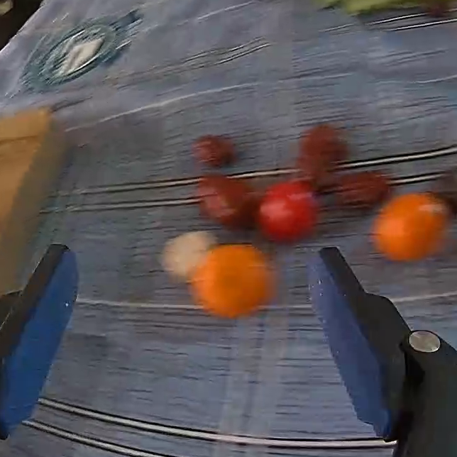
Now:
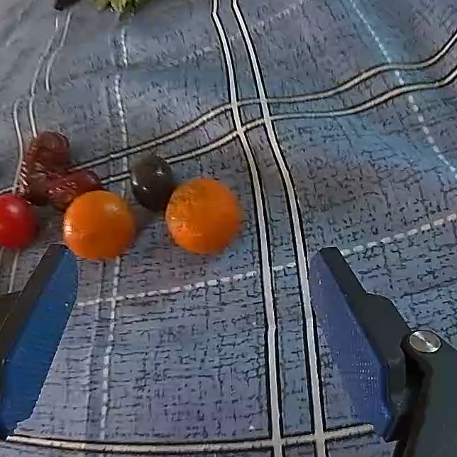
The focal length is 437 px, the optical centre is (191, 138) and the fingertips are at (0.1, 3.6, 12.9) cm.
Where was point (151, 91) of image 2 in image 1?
[426, 105]
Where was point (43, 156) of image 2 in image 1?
[325, 149]
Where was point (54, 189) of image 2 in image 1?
[346, 184]
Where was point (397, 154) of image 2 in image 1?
out of view
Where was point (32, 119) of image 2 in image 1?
[284, 106]
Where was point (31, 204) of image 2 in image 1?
[309, 195]
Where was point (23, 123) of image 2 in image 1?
[268, 107]
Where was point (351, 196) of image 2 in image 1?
out of view
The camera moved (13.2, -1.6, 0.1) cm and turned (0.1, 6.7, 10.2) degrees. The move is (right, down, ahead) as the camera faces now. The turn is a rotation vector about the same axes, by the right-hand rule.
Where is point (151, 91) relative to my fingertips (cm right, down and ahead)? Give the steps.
Match in image 1: (426, 105)
Lens distortion: too large to triangulate
Depth by eye ≈ 25.1 cm
Right of the camera = (x − centre x) × depth / focal length = (151 − 191) × 25.1 / 437 = -2.3 cm
Down from the camera = (y − centre y) × depth / focal length = (91 − 138) × 25.1 / 437 = -2.7 cm
From the fingertips = (right, down, depth) − fingertips = (-2.3, -2.7, 25.1) − (0.1, 3.6, 12.9) = (-2.4, -6.3, 12.2) cm
Would the fingertips close on that exact spot? no
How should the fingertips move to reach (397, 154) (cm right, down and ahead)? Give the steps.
Match in image 1: out of view, so can't triangulate
Depth by eye ≈ 16.5 cm
Right of the camera ≈ 8.5 cm
Down from the camera ≈ 0.6 cm
From the fingertips = (right, down, depth) − fingertips = (8.5, 0.6, 16.5) − (0.1, 3.6, 12.9) = (8.4, -3.0, 3.6) cm
Would the fingertips close on that exact spot? no
